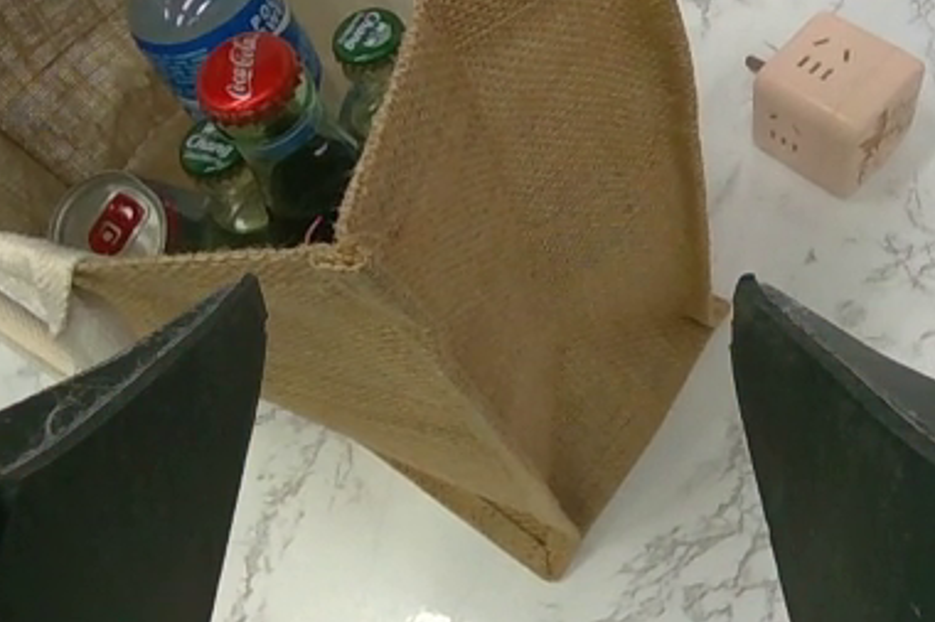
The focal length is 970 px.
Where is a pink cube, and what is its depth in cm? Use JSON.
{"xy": [837, 94], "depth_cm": 42.9}
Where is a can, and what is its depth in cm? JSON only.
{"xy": [109, 217], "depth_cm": 37.2}
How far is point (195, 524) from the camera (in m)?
0.116
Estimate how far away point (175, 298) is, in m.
0.224
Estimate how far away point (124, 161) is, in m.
0.540
